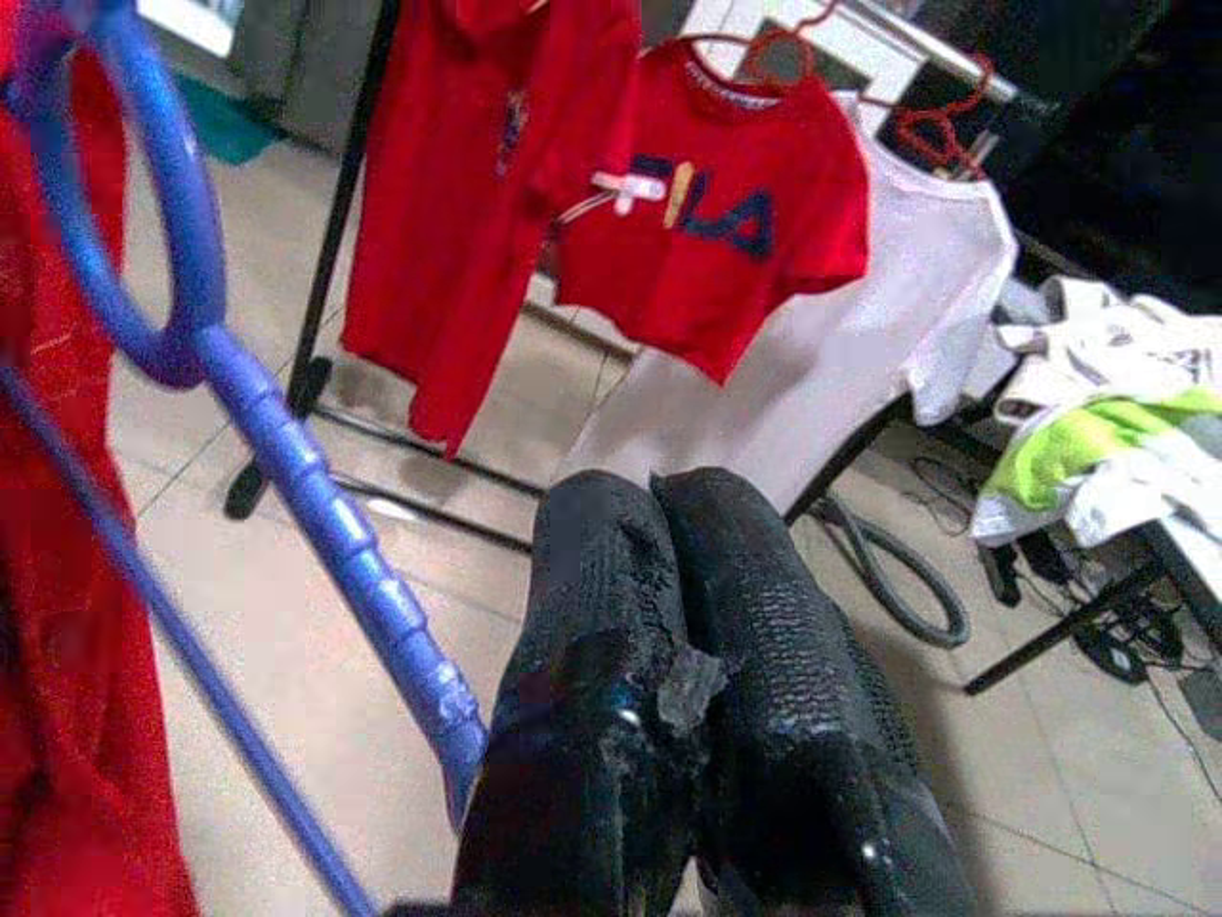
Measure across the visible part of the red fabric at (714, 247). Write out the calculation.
Real size ≈ 33.3 cm
Endpoints: (666, 351), (788, 90)
Size in pixels = √((788 - 666)² + (351 - 90)²) = 288 px
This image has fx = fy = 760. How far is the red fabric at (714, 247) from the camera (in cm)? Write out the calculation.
Depth = focal length · real size / size in pixels = 760 · 33.3 / 288 = 87.9 cm
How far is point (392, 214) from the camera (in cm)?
101.4
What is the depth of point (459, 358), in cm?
96.7
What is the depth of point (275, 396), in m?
0.130
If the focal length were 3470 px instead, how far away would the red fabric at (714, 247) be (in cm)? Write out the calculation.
Depth = focal length · real size / size in pixels = 3470 · 33.3 / 288 = 401.2 cm
